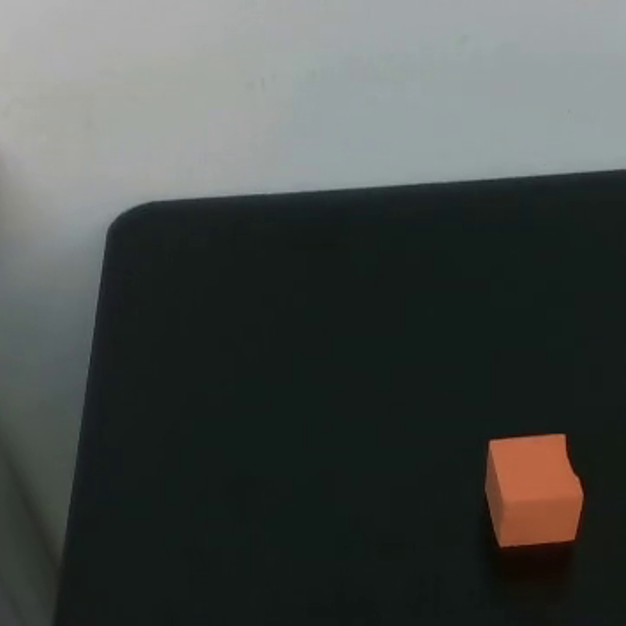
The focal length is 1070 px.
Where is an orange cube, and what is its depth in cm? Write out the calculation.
Pixel: (535, 498)
Edges: (529, 438), (539, 543)
Size in the image = √((539 - 529)² + (543 - 438)²) = 105 px
True size ≈ 5.5 cm
Distance from the camera = focal length × true size / size in the image = 1070 × 5.5 / 105 = 56.0 cm
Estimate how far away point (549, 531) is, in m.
0.551
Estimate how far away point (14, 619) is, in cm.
127.0
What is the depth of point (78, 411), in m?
0.965
